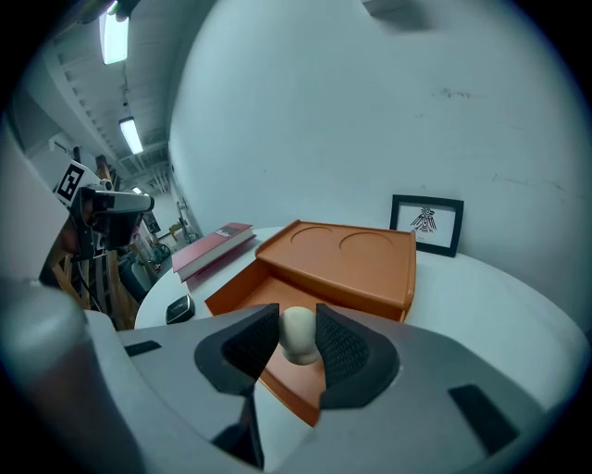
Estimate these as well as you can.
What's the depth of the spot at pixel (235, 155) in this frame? About 60.2 centimetres.
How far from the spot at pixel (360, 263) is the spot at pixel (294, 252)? About 10.9 centimetres.
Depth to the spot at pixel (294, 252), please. About 23.8 centimetres.
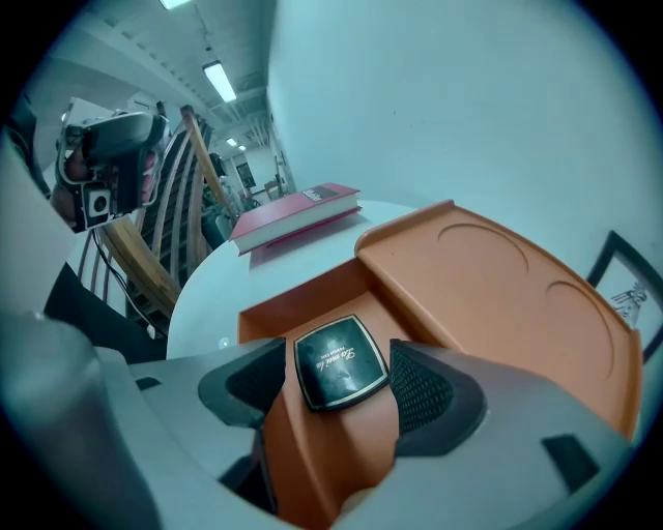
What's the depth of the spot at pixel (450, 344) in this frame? About 6.7 centimetres.
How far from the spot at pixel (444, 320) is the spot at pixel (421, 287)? About 2.7 centimetres.
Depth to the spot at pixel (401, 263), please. About 11.3 centimetres.
